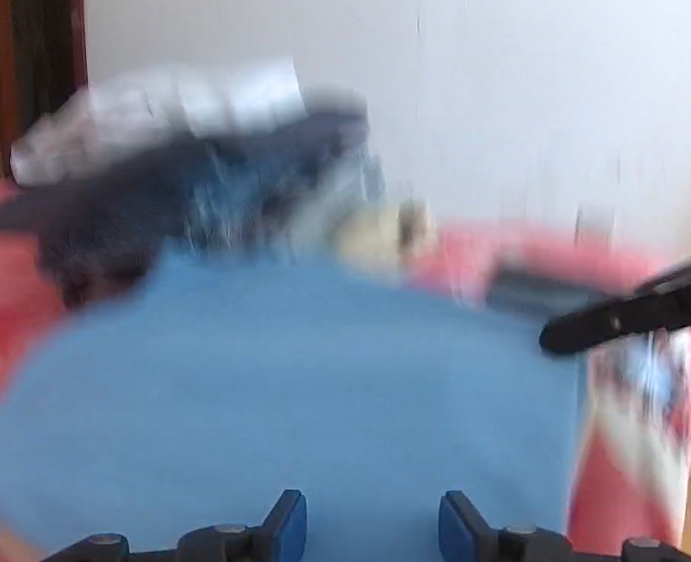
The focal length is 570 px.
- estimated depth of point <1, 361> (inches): 15.1
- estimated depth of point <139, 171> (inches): 13.1
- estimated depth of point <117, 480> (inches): 6.9
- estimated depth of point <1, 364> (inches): 14.9
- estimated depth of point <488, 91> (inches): 48.7
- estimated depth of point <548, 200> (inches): 49.7
